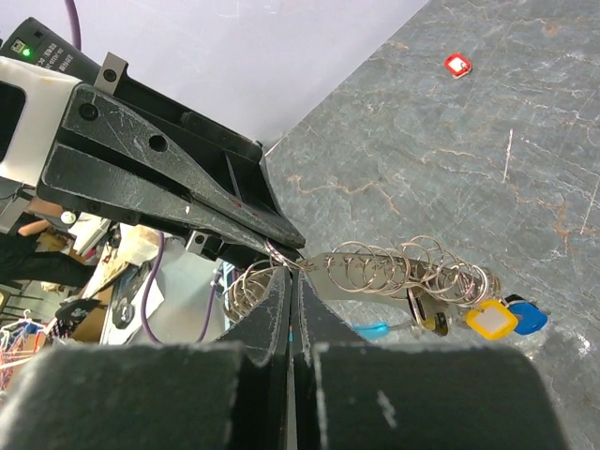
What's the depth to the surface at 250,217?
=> Around 161 millimetres
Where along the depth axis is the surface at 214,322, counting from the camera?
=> Around 599 millimetres
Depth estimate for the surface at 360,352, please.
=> Around 34 millimetres
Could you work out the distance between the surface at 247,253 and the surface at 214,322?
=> Around 139 millimetres
